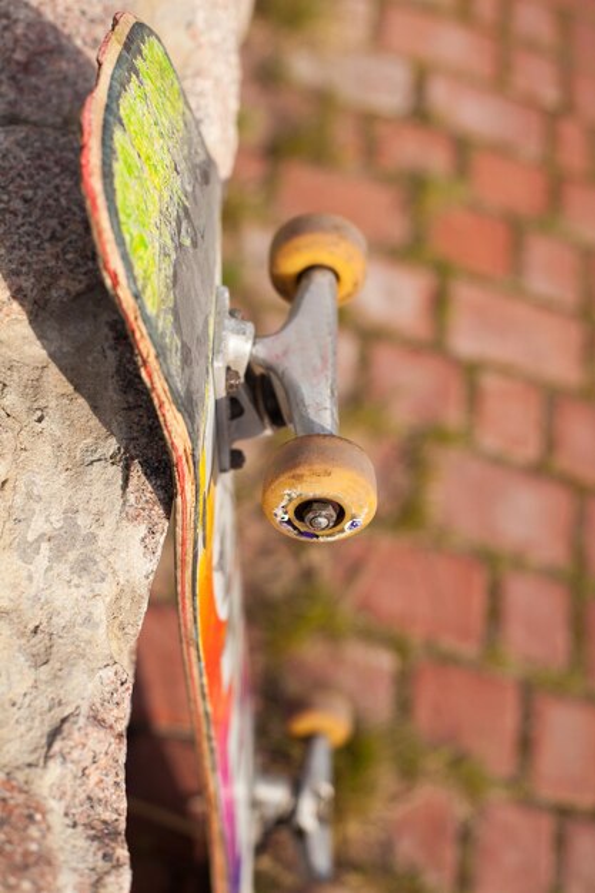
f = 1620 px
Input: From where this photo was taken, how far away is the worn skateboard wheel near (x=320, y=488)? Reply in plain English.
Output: Looks like 78.9 cm.
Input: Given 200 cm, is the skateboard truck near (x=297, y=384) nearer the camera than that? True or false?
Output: True
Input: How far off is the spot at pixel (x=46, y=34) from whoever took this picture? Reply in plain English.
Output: Maybe 89.0 cm.
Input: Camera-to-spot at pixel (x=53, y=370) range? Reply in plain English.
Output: About 80.9 cm from the camera.
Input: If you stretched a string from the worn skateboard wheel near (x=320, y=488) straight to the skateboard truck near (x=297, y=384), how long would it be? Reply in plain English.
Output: ~7.9 cm
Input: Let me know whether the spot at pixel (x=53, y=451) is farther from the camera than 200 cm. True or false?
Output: False
